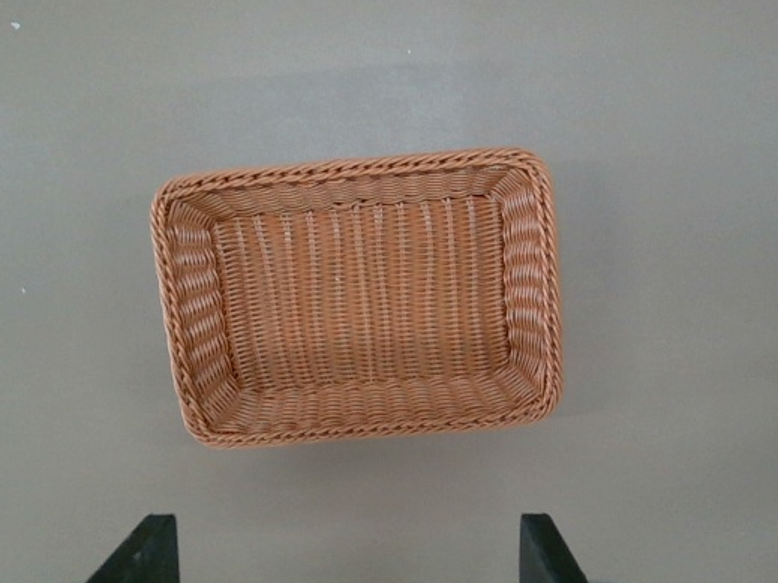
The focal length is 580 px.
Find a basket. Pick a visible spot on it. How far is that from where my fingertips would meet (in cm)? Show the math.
Where the fingertips would meet: pixel (350, 527), depth: about 16.4 cm
Basket: pixel (350, 297), depth: about 55.7 cm
Forward = object depth - fingertip depth = 55.7 - 16.4 = 39.3 cm
Right of the fingertips: about -2.5 cm
Down from the fingertips: about -7.2 cm
Straight-line distance = sqrt(forward^2 + right^2 + down^2) = sqrt(39.3^2 + (-2.5)^2 + (-7.2)^2) = 40.0 cm
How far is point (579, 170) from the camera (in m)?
0.543
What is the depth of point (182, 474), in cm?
59.2
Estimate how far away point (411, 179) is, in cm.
50.0
